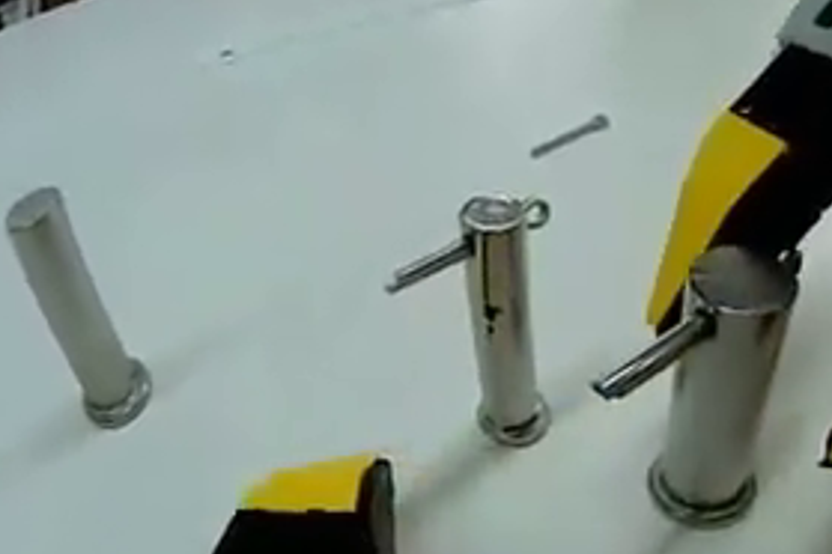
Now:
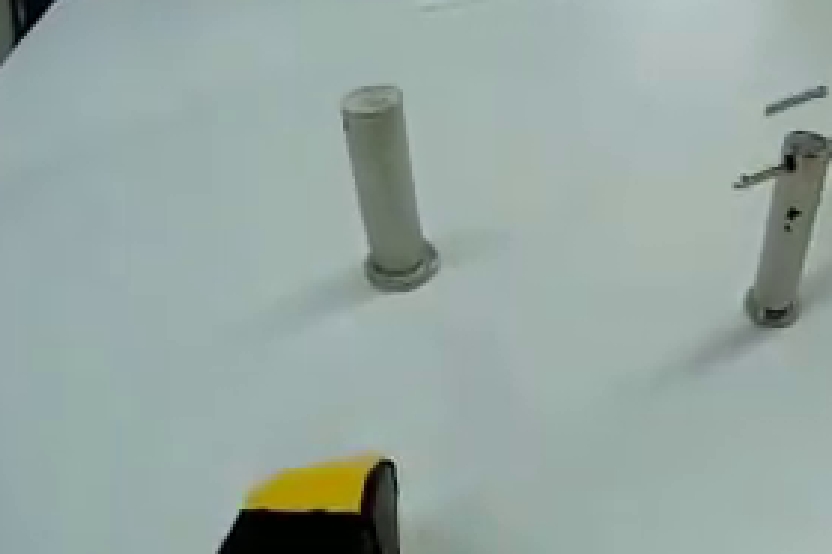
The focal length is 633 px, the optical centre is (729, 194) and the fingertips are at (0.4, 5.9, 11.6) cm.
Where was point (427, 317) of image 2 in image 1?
[145, 446]
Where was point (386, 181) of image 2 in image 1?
[68, 299]
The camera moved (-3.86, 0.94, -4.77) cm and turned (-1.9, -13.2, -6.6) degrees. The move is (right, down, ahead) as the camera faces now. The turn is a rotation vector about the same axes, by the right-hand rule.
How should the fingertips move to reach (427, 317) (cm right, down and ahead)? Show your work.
In image 1: (145, 446)
Lens distortion: too large to triangulate
Depth by eye ≈ 18.1 cm
Right of the camera ≈ -9.5 cm
Down from the camera ≈ 3.9 cm
Offset = (right, down, depth) − fingertips = (-9.5, 3.9, 18.1) − (0.4, 5.9, 11.6) = (-9.9, -2.0, 6.5) cm
Would closing now pinch that exact spot? no
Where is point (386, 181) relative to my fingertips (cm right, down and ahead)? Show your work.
In image 1: (68, 299)
Lens distortion: too large to triangulate
Depth by eye ≈ 17.2 cm
Right of the camera ≈ -10.4 cm
Down from the camera ≈ -0.4 cm
Offset = (right, down, depth) − fingertips = (-10.4, -0.4, 17.2) − (0.4, 5.9, 11.6) = (-10.8, -6.3, 5.6) cm
Would closing now pinch that exact spot? no
